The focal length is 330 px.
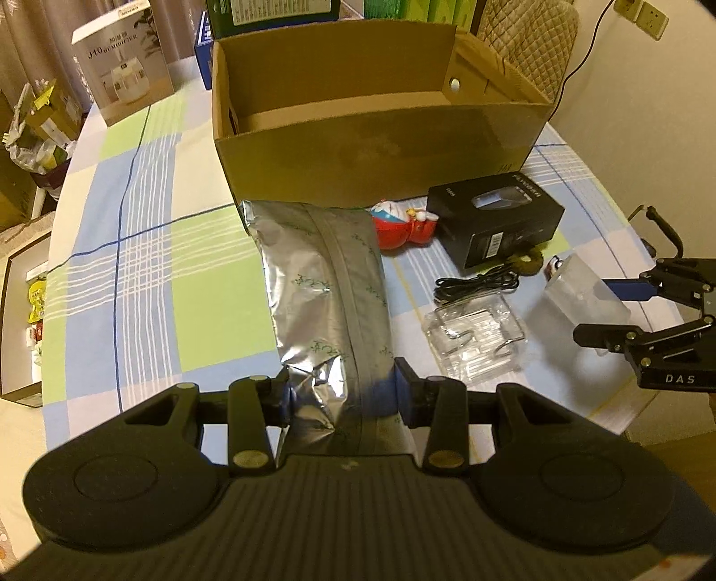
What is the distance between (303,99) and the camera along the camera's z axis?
0.415 m

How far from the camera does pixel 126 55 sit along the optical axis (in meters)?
0.328

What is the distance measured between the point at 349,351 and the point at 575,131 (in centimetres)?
112.2

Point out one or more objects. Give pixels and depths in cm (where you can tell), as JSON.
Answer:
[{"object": "black cable", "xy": [477, 284]}, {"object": "clear plastic package", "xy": [477, 335]}, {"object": "silver foil pouch", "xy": [322, 286], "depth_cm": 13.5}, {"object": "cup", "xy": [577, 295], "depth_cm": 20.1}, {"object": "open cardboard box", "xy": [376, 116], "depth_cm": 23.5}]

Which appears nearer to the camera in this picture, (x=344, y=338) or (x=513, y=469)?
(x=513, y=469)

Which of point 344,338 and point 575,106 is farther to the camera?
point 575,106

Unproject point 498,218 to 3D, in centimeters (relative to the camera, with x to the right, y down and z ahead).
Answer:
(13.4, -5.9, 27.7)

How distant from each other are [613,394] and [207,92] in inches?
27.29

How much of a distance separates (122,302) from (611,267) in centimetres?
56.6

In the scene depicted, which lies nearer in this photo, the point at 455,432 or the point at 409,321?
the point at 455,432

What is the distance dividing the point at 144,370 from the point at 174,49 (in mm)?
1484

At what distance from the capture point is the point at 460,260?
0.976 feet

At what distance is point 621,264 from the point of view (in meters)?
0.331

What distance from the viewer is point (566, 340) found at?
285mm

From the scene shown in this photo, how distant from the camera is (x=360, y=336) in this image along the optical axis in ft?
0.437

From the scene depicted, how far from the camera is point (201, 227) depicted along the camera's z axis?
32.8 centimetres

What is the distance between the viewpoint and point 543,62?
0.684 metres

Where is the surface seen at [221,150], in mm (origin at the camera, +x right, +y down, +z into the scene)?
(-95, -98, 221)
